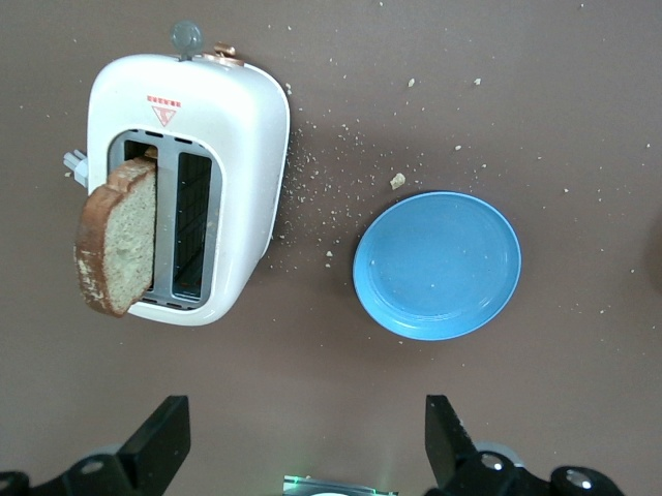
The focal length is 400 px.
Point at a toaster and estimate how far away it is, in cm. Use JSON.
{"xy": [212, 113], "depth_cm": 28.4}
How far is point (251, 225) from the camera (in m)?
0.342
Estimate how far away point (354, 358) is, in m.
0.566
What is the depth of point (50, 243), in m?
0.514
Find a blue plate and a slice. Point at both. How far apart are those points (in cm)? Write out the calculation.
Blue plate: pixel (438, 260), depth ≈ 49.3 cm
Slice: pixel (114, 255), depth ≈ 27.4 cm
Offset across the image ≈ 27.9 cm
Depth offset = 49.3 - 27.4 = 21.9 cm
Straight-line distance = √(offset across the image² + depth offset²) = √(27.9² + 21.9²) = 35.5 cm
